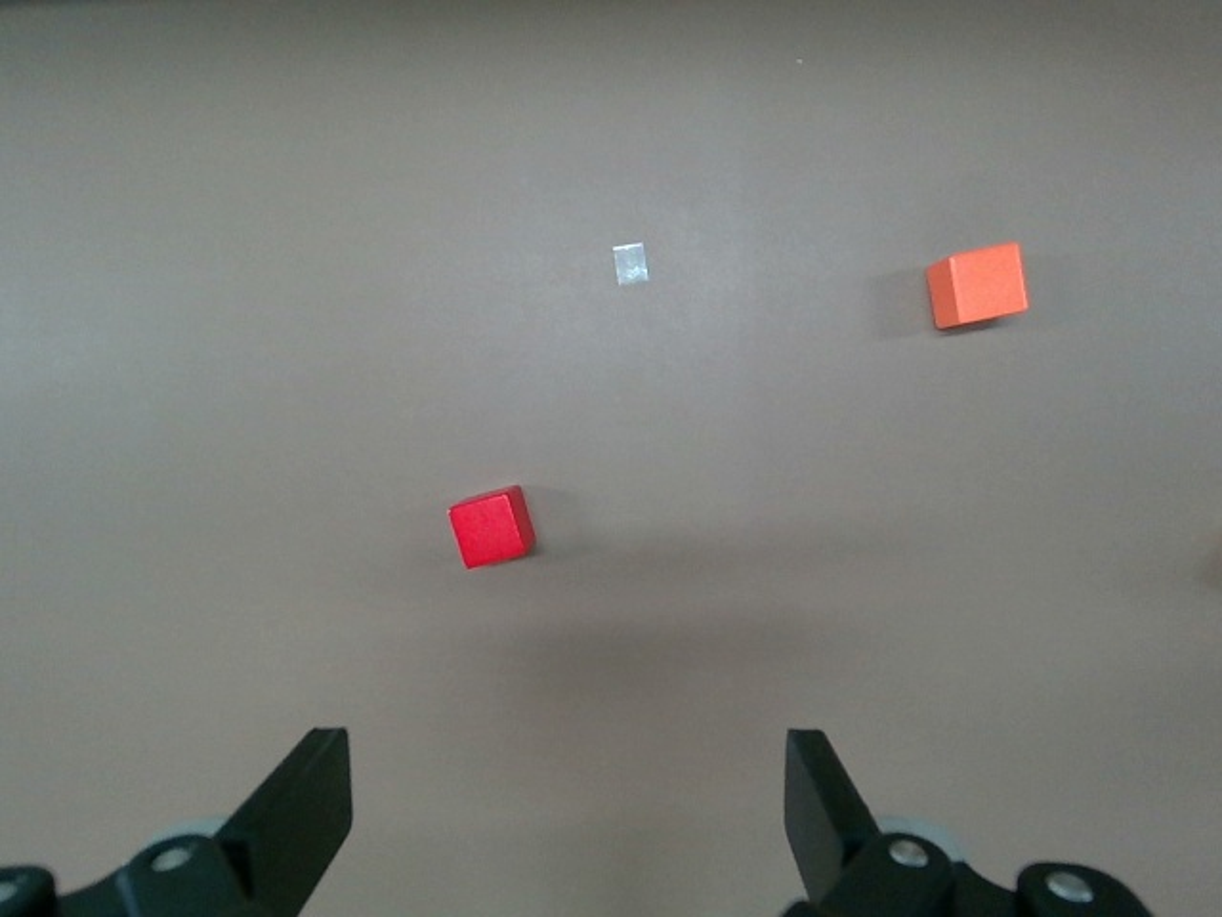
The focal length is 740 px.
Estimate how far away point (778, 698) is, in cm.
61.4
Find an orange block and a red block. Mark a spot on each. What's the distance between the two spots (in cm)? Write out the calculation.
Orange block: pixel (978, 285), depth: about 52.8 cm
Red block: pixel (493, 530), depth: about 56.2 cm
Offset in the image plane: about 39.5 cm
Depth offset = 56.2 - 52.8 = 3.4 cm
Total distance = sqrt(offset in the image plane^2 + depth offset^2) = sqrt(39.5^2 + 3.4^2) = 39.6 cm
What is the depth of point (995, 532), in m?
0.59
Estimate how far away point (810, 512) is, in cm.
59.4
